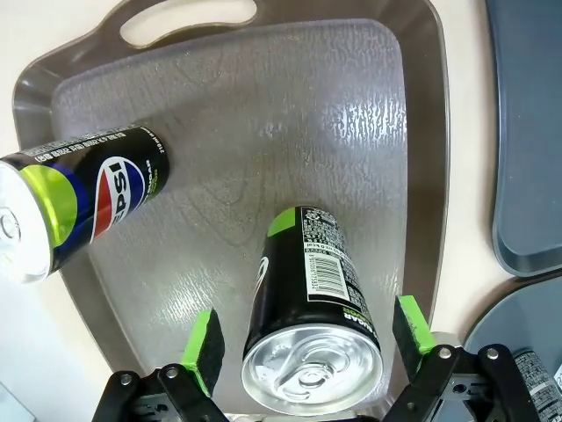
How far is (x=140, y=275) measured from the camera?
235mm

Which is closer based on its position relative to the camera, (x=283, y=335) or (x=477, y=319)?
(x=283, y=335)

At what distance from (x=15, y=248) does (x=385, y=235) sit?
21.0cm

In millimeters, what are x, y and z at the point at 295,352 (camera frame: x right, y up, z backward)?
(5, -45, -99)

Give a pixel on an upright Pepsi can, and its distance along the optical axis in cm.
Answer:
(308, 307), 10.2 cm

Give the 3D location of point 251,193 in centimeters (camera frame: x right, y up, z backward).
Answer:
(-1.9, 1.4, -20.3)

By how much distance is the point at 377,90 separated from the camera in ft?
0.57

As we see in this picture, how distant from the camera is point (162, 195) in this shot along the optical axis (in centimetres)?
20.6

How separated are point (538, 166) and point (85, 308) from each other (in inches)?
15.12

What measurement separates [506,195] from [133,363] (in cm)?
36.5

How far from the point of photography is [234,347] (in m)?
0.26

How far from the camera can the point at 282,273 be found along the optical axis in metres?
0.13

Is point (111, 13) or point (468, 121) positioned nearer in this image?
point (111, 13)

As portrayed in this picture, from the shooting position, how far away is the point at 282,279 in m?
0.13

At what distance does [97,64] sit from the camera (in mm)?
171

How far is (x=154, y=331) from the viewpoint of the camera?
0.26m

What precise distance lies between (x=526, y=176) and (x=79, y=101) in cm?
32.7

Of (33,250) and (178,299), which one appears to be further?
(178,299)
